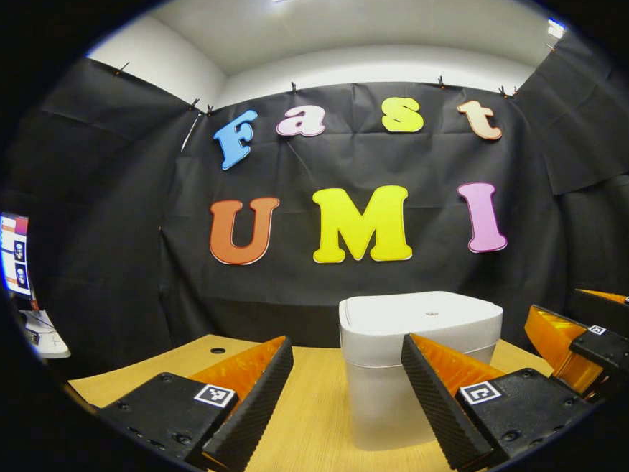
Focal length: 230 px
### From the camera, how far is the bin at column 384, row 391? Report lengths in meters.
Close to 0.185 m.

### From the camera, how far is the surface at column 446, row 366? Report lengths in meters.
Close to 0.090 m.

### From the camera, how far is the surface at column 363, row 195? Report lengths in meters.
Close to 0.791 m.

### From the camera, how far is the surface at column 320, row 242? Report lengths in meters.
Close to 0.791 m.

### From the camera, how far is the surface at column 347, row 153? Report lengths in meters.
Close to 0.842 m.

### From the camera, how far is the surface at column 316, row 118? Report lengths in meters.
Close to 0.895 m.

